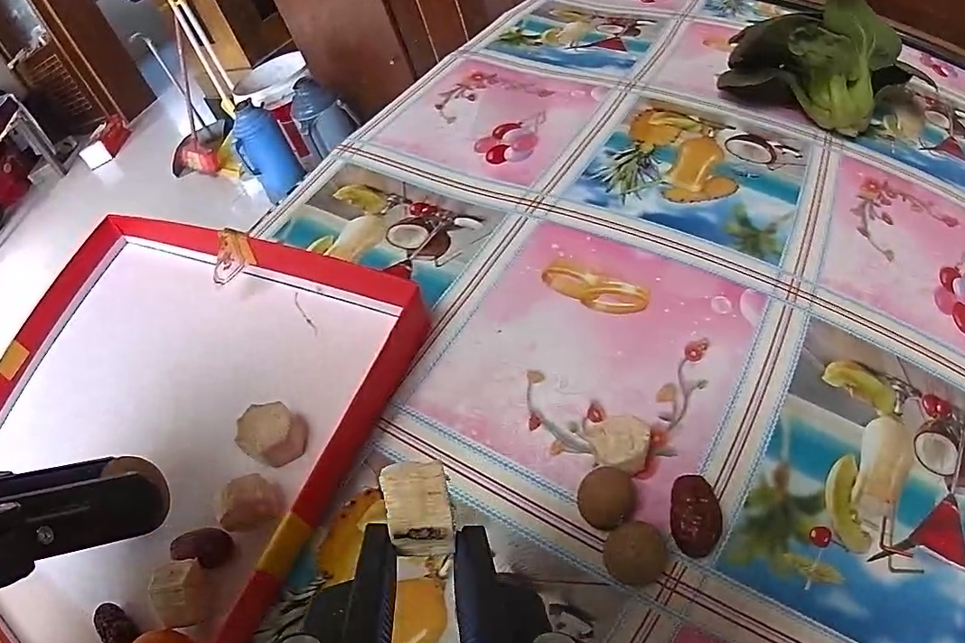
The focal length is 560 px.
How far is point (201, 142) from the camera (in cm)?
201.1
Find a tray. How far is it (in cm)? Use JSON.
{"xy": [355, 409], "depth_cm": 22.0}
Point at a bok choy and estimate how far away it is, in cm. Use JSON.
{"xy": [821, 56], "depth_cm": 21.2}
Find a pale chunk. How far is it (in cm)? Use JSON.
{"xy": [416, 506], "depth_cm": 11.6}
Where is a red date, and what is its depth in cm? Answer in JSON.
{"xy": [692, 515], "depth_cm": 17.0}
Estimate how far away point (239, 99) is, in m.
1.579
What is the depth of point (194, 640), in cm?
20.6
